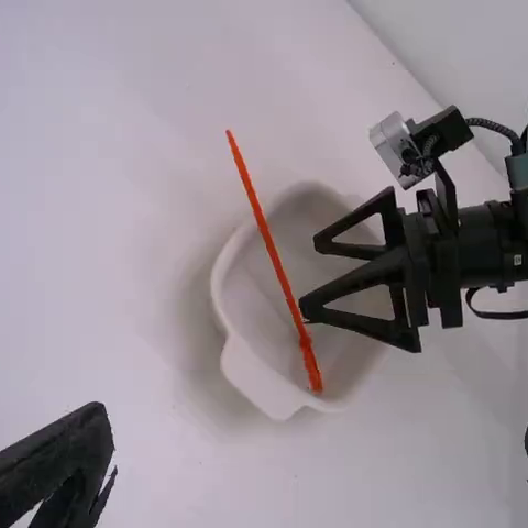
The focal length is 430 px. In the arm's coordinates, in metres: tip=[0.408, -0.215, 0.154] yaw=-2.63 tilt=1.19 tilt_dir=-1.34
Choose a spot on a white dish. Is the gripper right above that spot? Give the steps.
White dish: at (238, 340)
Going straight down, the gripper lands at: (116, 516)
Error right in the image: about 0.037 m
Error up in the image: about 0.093 m
Image right, in the arm's axes = (cos(yaw), sin(yaw)) = (cos(-2.63), sin(-2.63)) = (-0.872, -0.490)
Image up, in the arm's axes = (-sin(yaw), cos(yaw)) = (0.490, -0.872)
Move = error right * image right + error up * image up = 0.037 * (-0.872, -0.490) + 0.093 * (0.490, -0.872) = (0.013, -0.099) m
New position = tip + move = (0.408, -0.215) + (0.013, -0.099) = (0.421, -0.314) m
Distance to move = sqrt(0.013^2 + (-0.099)^2) = 0.100 m
Lined up (within 0.02 m)? 0.100 >= 0.02, so no
